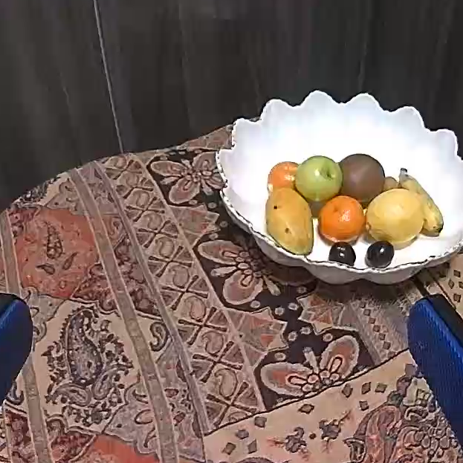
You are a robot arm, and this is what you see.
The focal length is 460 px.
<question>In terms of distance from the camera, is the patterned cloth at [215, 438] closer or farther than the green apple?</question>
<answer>closer</answer>
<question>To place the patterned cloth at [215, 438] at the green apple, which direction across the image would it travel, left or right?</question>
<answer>right</answer>
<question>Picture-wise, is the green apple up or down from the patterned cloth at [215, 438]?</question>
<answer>up</answer>
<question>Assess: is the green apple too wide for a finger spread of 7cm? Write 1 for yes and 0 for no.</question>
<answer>0</answer>
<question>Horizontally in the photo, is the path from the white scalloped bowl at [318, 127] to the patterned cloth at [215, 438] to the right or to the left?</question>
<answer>left</answer>
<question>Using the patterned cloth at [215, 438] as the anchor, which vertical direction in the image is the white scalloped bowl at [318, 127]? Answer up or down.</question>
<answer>up</answer>
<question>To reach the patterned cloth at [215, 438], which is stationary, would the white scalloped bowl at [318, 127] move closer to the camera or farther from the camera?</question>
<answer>closer</answer>
